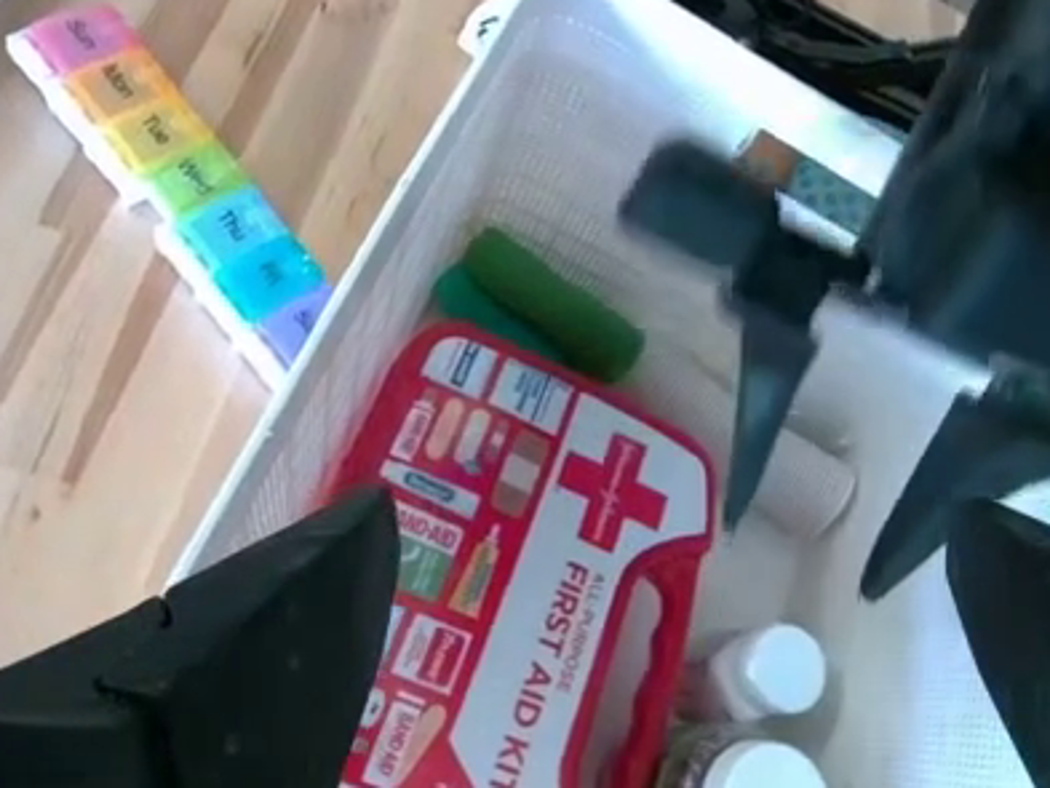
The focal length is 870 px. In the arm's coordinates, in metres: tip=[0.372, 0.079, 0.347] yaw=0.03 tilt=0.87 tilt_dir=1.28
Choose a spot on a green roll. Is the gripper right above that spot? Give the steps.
Green roll: pixel (541, 303)
Where the gripper would land: (400, 729)
Offset right in the picture ≈ 0.047 m
Offset up in the picture ≈ 0.197 m
Picture right, in the arm's axes = (cos(yaw), sin(yaw)) = (cos(0.03), sin(0.03)) = (1.000, 0.030)
Picture up, in the arm's axes = (-sin(yaw), cos(yaw)) = (-0.030, 1.000)
Move = offset right × picture right + offset up × picture up = 0.047 × (1.000, 0.030) + 0.197 × (-0.030, 1.000) = (0.041, 0.198) m
Goal = tip + move = (0.372, 0.079) + (0.041, 0.198) = (0.413, 0.277) m
Length of the move = √(0.041² + 0.198²) = 0.202 m
Lined up (within 0.02 m)? 0.202 ≥ 0.02, so no
